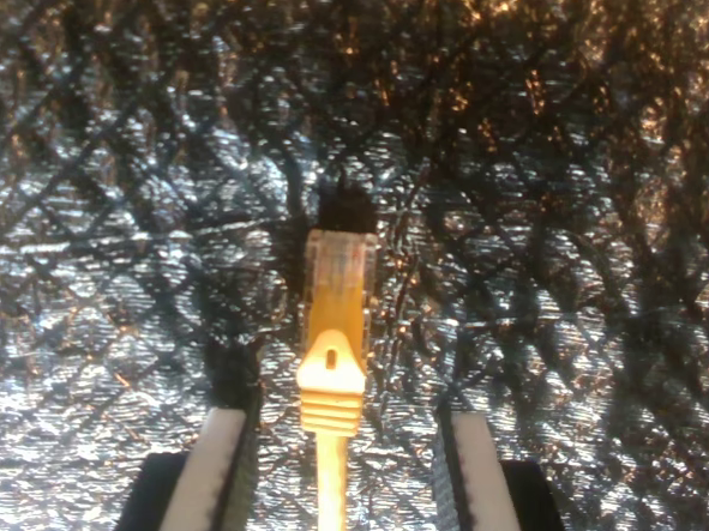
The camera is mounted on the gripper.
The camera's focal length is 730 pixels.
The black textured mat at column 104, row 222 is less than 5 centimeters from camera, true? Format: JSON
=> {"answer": false}
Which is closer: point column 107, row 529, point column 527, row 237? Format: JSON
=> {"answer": "point column 527, row 237"}
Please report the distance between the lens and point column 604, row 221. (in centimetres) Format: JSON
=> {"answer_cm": 12.5}
